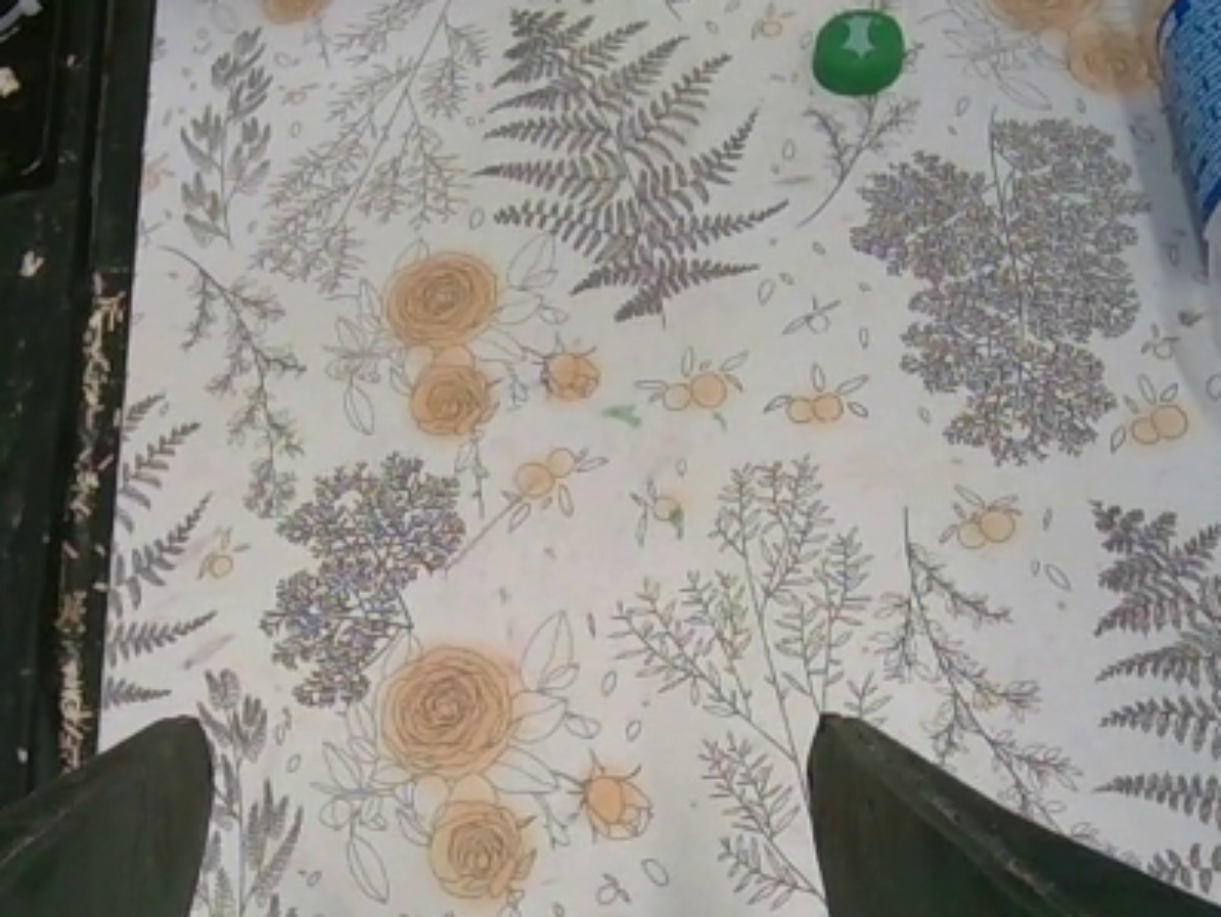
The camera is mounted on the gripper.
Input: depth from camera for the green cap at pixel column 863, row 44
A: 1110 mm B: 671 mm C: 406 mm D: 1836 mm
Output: C
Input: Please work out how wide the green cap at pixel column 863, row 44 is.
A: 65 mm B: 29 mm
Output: B
